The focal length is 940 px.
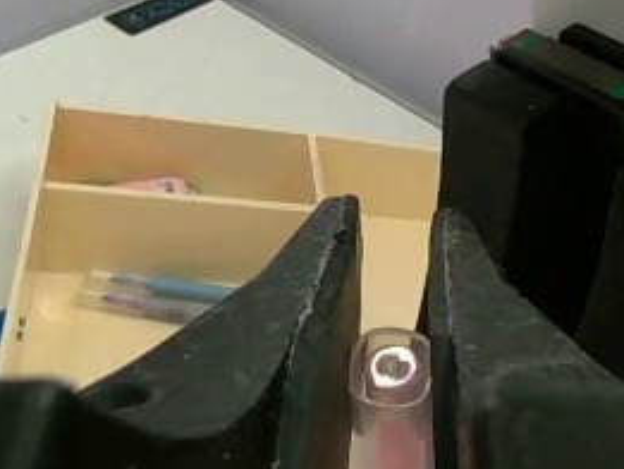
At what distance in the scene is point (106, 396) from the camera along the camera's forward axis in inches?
3.08

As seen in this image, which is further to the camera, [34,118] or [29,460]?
[34,118]

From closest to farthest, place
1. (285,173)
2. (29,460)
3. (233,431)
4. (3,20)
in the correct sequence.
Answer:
(29,460) → (233,431) → (285,173) → (3,20)

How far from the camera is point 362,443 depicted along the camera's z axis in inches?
5.71

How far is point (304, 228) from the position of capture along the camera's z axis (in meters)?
0.136

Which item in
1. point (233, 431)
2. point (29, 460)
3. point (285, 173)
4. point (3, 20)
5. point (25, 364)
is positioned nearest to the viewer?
point (29, 460)

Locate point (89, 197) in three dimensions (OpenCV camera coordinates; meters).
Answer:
(-0.127, -0.023, 0.568)

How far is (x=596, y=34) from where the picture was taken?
0.156 metres

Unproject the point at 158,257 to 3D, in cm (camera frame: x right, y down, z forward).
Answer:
(-9.1, 1.2, 59.1)

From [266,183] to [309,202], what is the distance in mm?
32

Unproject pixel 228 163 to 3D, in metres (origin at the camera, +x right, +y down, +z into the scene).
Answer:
(-0.054, -0.048, 0.640)

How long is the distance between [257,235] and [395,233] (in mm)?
110

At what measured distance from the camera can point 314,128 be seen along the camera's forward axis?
725mm

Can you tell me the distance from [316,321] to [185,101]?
24.75 inches

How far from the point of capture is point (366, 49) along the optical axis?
888mm

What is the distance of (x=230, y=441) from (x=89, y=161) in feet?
1.912

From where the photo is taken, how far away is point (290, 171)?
64.1 centimetres

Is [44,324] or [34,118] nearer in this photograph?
[44,324]

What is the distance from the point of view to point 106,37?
74.2 centimetres

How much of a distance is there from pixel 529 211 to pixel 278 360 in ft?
0.274

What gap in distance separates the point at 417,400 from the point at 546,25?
0.074 m

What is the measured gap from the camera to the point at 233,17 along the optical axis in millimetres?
805

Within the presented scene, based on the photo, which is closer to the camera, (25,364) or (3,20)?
(25,364)
